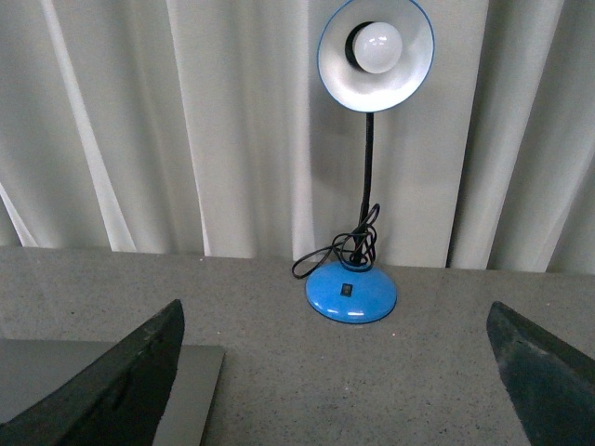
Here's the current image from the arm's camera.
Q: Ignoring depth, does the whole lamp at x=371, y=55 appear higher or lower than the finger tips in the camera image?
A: higher
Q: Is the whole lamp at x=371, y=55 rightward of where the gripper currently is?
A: yes
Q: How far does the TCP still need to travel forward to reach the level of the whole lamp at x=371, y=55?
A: roughly 331 mm
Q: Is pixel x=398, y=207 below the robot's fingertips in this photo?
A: no
